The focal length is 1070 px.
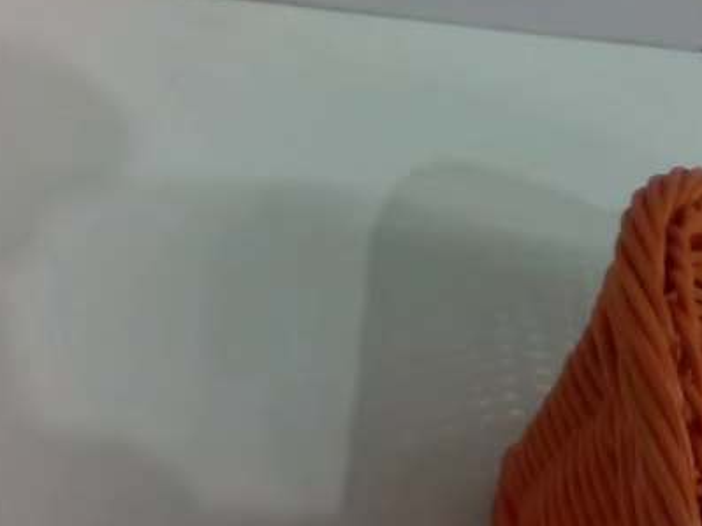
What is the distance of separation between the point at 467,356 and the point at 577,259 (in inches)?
2.18

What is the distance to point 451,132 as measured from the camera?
0.325 m

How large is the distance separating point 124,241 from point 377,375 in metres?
0.074

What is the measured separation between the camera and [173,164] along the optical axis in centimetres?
28.1

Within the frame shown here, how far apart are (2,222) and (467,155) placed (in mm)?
137

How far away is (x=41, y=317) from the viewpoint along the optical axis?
252mm

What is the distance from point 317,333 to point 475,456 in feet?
0.179

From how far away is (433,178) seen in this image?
316 mm

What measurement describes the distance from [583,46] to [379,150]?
9.6 cm

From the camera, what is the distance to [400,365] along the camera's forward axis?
28.9 cm

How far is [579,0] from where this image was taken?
0.338 m

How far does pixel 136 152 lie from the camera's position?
27.8 centimetres

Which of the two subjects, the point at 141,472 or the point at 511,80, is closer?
the point at 141,472

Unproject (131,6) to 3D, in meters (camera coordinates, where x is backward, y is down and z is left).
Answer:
(-0.292, -0.069, 0.059)

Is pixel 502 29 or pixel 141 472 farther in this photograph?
pixel 502 29

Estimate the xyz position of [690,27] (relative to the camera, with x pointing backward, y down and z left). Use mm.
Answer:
(-366, -81, -117)

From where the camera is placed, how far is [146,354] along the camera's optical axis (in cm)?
26.0

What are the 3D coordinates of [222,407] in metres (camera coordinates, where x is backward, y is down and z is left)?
(-0.263, 0.035, 0.031)

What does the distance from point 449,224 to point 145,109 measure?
0.303 ft

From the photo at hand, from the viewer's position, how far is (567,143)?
345 millimetres
